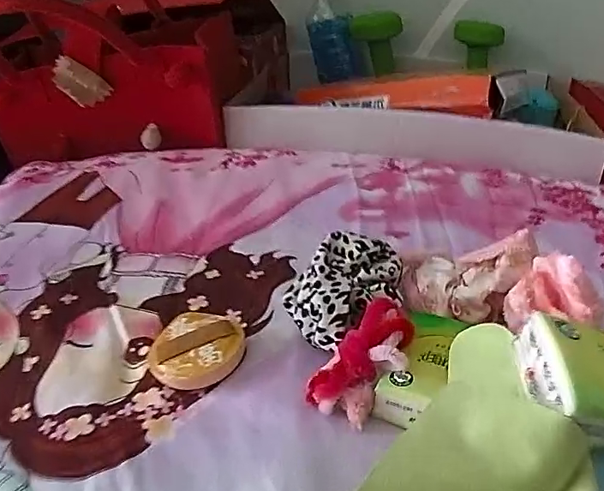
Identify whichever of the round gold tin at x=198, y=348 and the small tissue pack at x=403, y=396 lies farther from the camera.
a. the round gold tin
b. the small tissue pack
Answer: a. the round gold tin
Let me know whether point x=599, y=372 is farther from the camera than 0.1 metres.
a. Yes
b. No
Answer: a. Yes
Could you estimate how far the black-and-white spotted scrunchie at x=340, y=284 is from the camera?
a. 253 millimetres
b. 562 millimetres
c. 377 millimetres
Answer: a. 253 millimetres
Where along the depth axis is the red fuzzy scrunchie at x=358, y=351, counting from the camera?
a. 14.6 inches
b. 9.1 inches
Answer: b. 9.1 inches
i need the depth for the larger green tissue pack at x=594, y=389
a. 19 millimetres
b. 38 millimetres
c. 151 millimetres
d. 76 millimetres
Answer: c. 151 millimetres
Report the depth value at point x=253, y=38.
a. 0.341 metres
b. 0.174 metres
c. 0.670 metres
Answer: c. 0.670 metres
